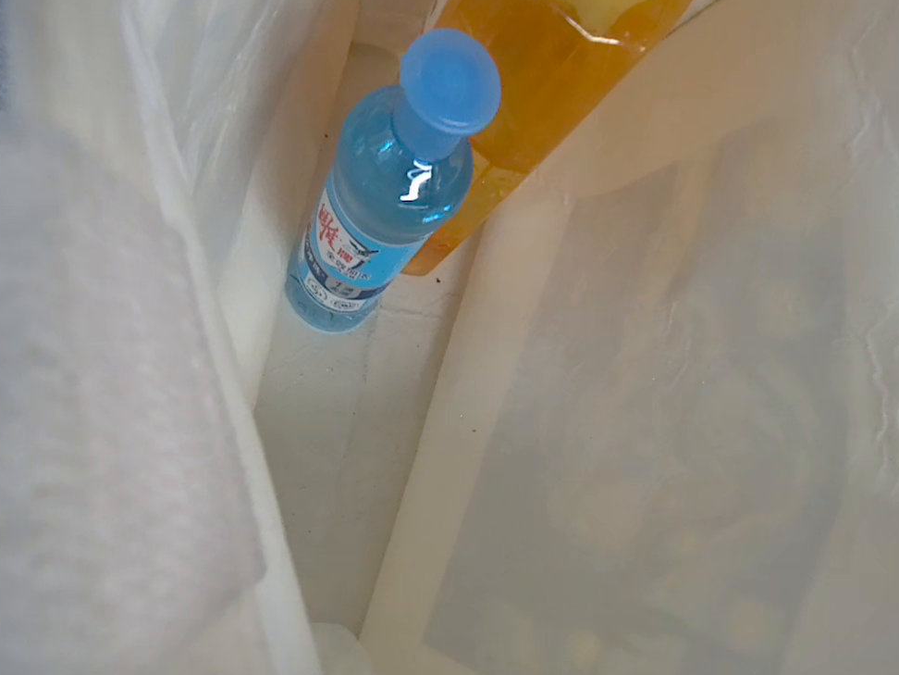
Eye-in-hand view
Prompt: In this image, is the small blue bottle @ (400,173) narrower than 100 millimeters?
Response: Yes

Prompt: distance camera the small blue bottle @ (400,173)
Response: It's roughly 20.7 centimeters from the lens.

